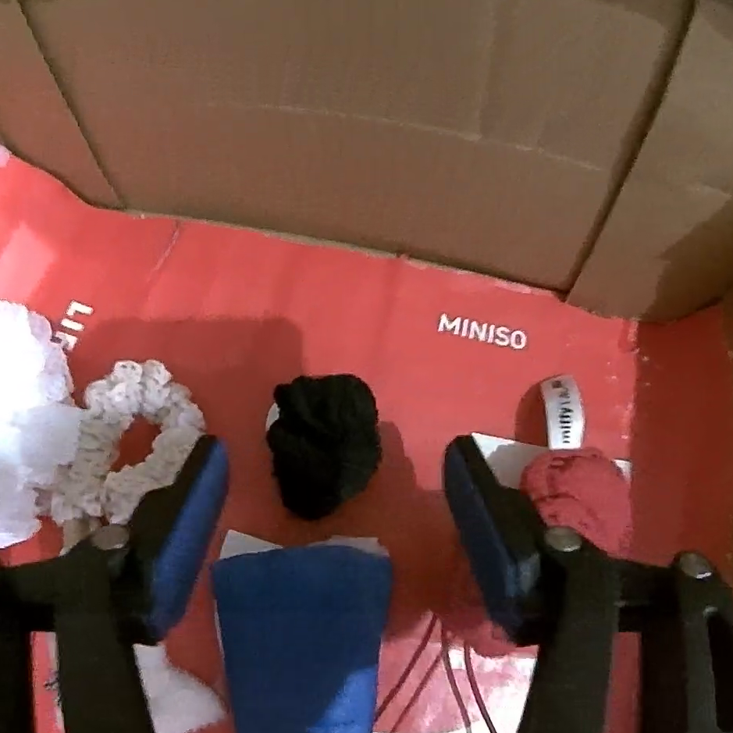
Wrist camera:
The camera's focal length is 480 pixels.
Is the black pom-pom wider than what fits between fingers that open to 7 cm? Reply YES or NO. NO
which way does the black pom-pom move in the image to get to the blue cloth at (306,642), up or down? down
